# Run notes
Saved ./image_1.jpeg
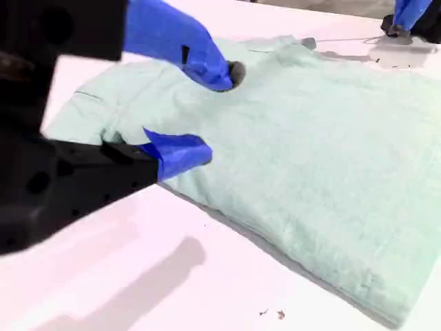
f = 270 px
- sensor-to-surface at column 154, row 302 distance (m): 0.108
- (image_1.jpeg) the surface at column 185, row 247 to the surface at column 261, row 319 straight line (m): 0.044
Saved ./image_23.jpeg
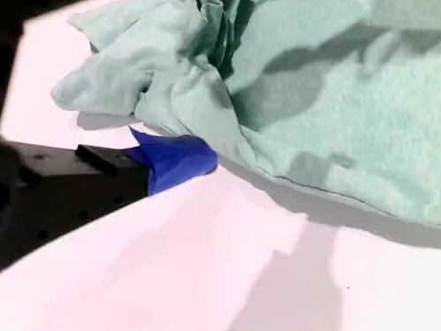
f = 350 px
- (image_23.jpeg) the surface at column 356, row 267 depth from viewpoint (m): 0.115
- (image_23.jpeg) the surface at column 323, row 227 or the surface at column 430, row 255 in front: surface at column 430, row 255
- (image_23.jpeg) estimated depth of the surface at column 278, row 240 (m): 0.135
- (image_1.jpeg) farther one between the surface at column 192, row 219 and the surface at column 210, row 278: surface at column 192, row 219
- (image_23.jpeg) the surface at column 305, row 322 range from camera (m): 0.121
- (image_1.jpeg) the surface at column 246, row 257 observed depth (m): 0.118
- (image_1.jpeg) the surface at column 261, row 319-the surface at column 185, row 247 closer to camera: surface at column 261, row 319
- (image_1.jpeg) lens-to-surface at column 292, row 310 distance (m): 0.104
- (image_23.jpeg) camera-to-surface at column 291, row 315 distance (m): 0.124
